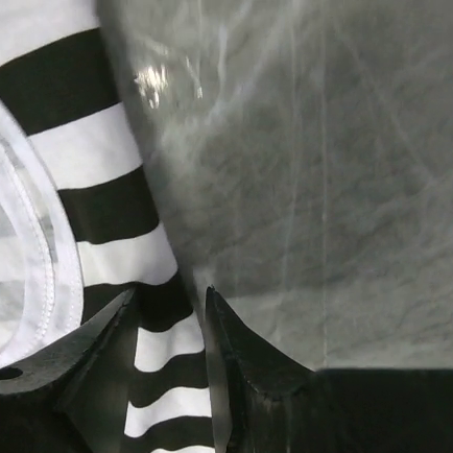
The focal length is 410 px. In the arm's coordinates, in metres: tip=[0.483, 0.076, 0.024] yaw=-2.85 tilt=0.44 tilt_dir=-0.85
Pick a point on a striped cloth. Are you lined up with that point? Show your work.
Striped cloth: pixel (36, 52)
Going straight down, the gripper lands at: (172, 293)
Error right in the picture ≈ -0.038 m
Error up in the picture ≈ 0.081 m
Picture right, in the arm's axes = (cos(yaw), sin(yaw)) = (cos(-2.85), sin(-2.85)) = (-0.958, -0.287)
Picture up, in the arm's axes = (-sin(yaw), cos(yaw)) = (0.287, -0.958)
Move = error right · picture right + error up · picture up = -0.038 · (-0.958, -0.287) + 0.081 · (0.287, -0.958) = (0.060, -0.067) m
Target = tip + move = (0.483, 0.076) + (0.060, -0.067) = (0.543, 0.009) m
Length of the move = √(0.060² + (-0.067)²) = 0.090 m
Lined up (within 0.02 m)? 0.090 ≥ 0.02, so no
